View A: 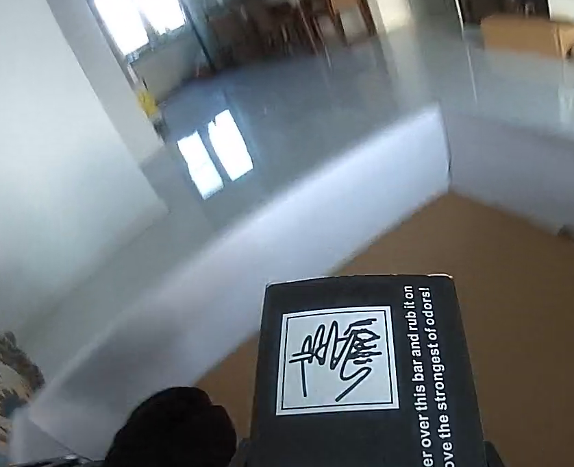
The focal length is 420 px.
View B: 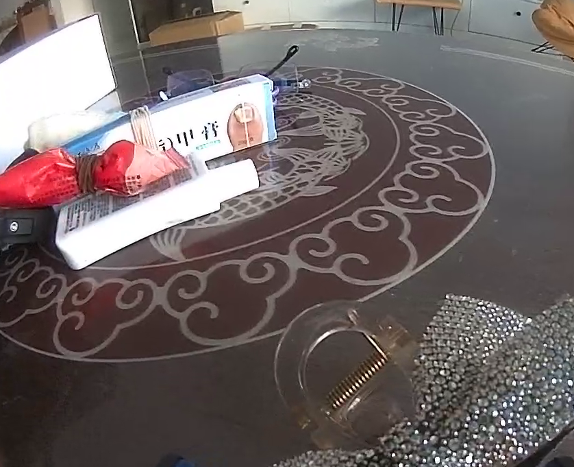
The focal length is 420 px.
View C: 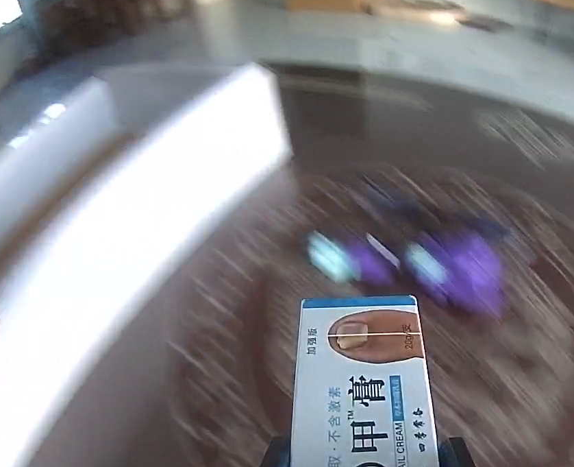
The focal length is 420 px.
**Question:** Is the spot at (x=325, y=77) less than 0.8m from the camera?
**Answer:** Yes.

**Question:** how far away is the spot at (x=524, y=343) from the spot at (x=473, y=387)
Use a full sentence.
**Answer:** The estimated distance from the spot at (x=524, y=343) to the spot at (x=473, y=387) is 0.05m.

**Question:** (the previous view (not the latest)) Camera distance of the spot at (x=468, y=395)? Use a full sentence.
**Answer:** Seen from the camera, the spot at (x=468, y=395) lies at a depth of 0.06m.

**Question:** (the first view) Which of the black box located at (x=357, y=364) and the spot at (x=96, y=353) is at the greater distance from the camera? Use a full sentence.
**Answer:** Of the black box located at (x=357, y=364) and the spot at (x=96, y=353), the one farther from the camera is the spot at (x=96, y=353).

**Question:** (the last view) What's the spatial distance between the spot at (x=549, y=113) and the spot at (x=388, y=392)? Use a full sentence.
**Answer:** The straight-line distance between the spot at (x=549, y=113) and the spot at (x=388, y=392) is 0.47m.

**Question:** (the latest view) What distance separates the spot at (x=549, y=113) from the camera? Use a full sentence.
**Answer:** Looking through the camera, the spot at (x=549, y=113) is about 0.43m away.

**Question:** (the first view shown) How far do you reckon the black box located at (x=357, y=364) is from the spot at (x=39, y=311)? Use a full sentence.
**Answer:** The actual distance between the black box located at (x=357, y=364) and the spot at (x=39, y=311) is close to 2.00m.

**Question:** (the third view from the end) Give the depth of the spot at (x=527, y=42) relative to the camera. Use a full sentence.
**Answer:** Along the camera's viewing axis, the spot at (x=527, y=42) is 2.19m out.

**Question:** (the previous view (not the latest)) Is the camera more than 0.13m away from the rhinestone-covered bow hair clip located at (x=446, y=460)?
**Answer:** No.

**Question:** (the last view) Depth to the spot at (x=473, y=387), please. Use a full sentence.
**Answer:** The camera sees the spot at (x=473, y=387) at a depth of 0.22m.

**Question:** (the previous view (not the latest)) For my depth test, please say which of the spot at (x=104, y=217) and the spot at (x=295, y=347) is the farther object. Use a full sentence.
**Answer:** Between the spot at (x=104, y=217) and the spot at (x=295, y=347), the one lying at greater depth is the spot at (x=104, y=217).

